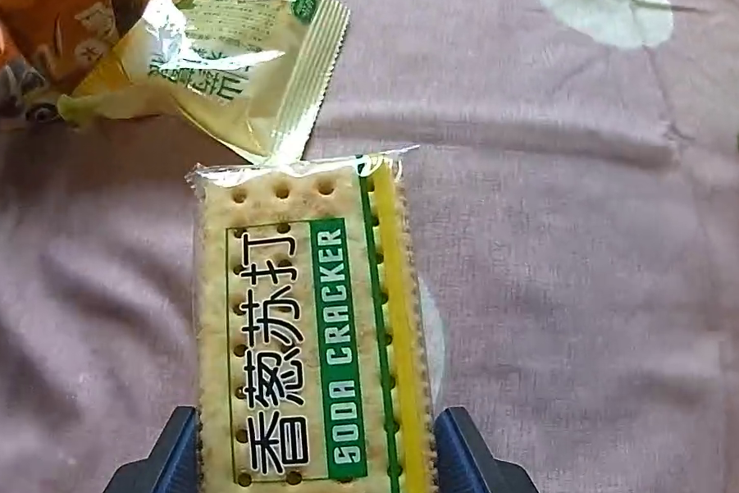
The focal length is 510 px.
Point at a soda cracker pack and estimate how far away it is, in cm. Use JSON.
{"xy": [320, 358], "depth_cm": 11.3}
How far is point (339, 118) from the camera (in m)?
0.159
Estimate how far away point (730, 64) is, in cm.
14.5
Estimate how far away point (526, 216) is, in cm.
13.7
